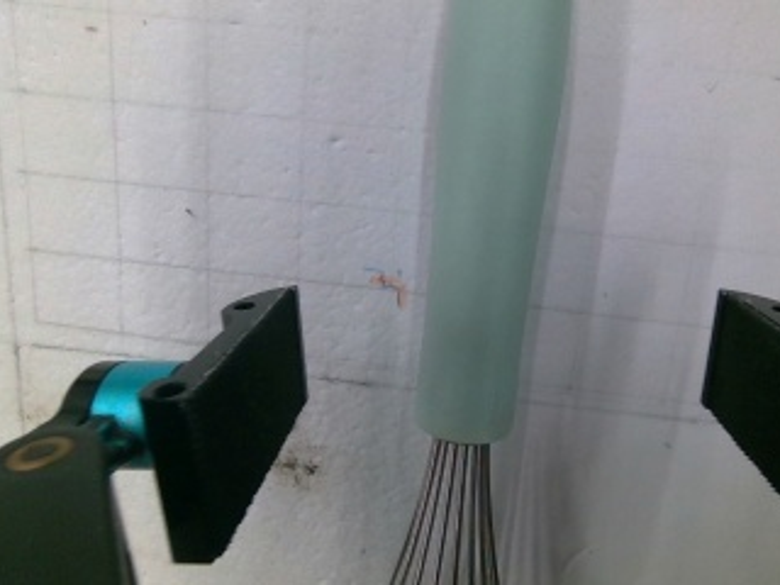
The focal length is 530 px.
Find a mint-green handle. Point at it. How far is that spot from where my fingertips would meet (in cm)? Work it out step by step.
Where the fingertips would meet: at (498, 327), depth ≈ 11.4 cm
Mint-green handle: at (508, 32), depth ≈ 11.8 cm
Ahead = object depth - fingertip depth = 11.8 - 11.4 = 0.4 cm
Right of the fingertips ≈ 0.3 cm
Down from the fingertips ≈ -6.6 cm
Straight-line distance = √(ahead² + right² + down²) = √(0.4² + 0.3² + (-6.6)²) = 6.6 cm
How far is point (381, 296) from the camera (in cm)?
13.2
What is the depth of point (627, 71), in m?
0.118
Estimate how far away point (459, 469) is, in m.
0.139
